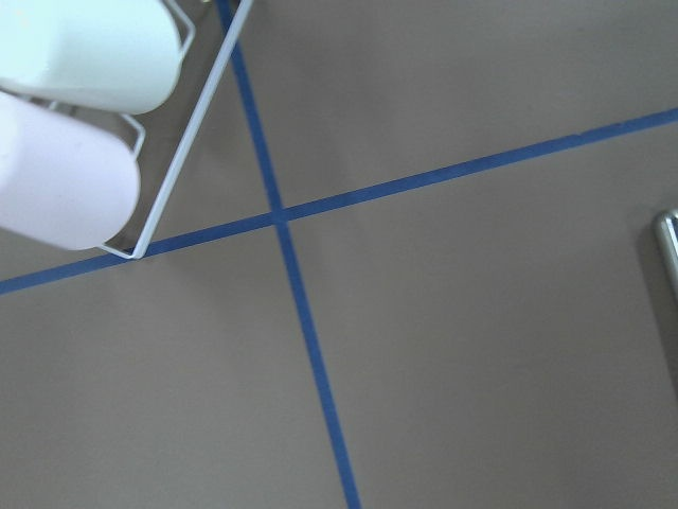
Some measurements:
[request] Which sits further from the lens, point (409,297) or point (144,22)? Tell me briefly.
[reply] point (409,297)
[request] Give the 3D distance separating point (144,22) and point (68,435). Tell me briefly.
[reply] The distance is about 29.9 centimeters.
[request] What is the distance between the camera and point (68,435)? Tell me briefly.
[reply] It's 37.2 centimeters away.
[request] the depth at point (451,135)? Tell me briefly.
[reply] It's 37.2 centimeters away.
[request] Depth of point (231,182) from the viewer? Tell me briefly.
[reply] About 37.6 centimeters.
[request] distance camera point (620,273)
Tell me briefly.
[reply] Its depth is about 36.4 centimeters.
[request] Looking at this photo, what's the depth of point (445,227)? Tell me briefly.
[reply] Around 37.0 centimeters.
